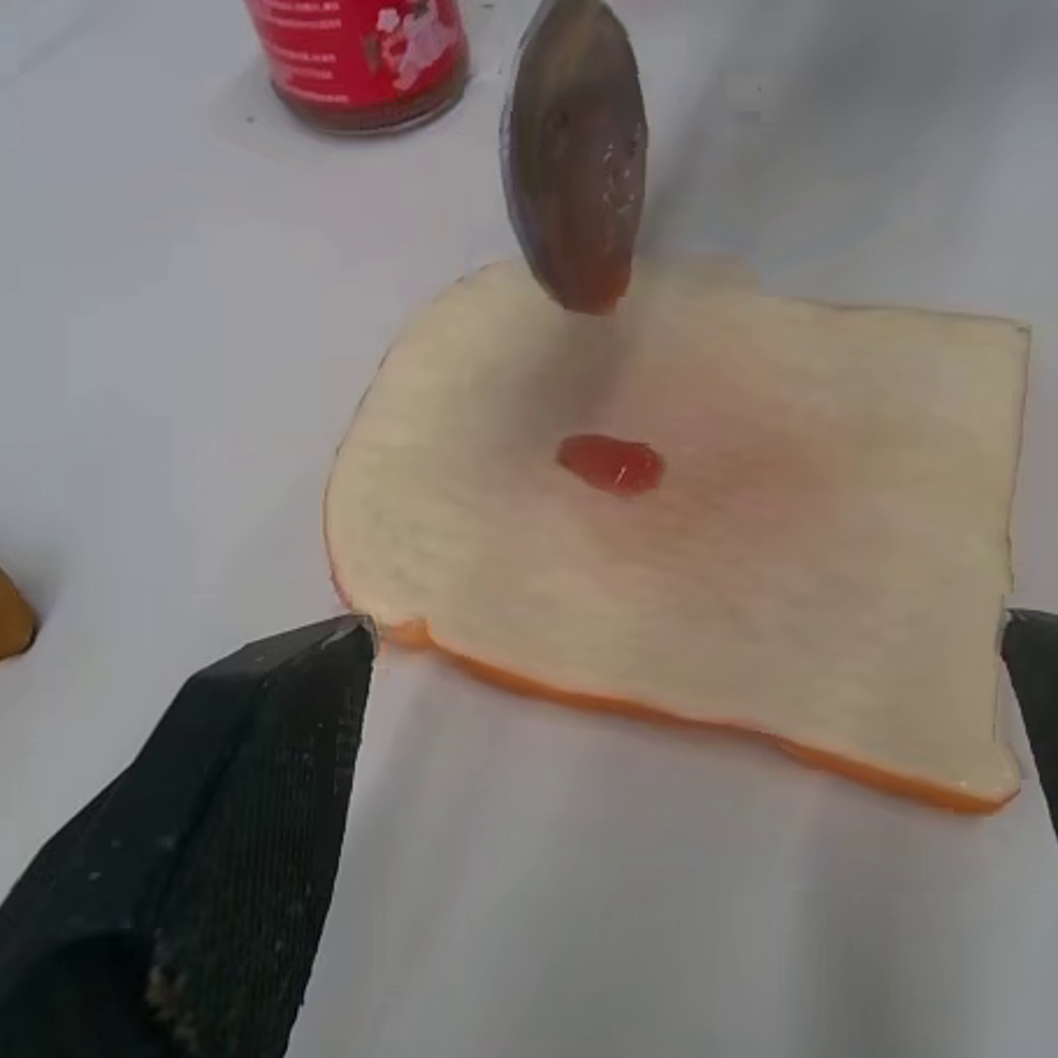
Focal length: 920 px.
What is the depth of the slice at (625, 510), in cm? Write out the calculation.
Actual size ~ 13.4 cm
Opposite edges: (335, 466), (1007, 569)
Size in pixels = sqrt((1007 - 335)**2 + (569 - 466)**2) = 680 px
Depth = focal length * actual size / size in pixels = 920 * 13.4 / 680 = 18.1 cm
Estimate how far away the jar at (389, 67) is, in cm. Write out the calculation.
Actual size ~ 5.4 cm
Opposite edges: (270, 67), (467, 67)
Size in pixels = 467 - 270 = 197 px
Depth = focal length * actual size / size in pixels = 920 * 5.4 / 197 = 25.2 cm
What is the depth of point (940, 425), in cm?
19.0
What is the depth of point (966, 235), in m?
0.23
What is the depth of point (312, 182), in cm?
25.7
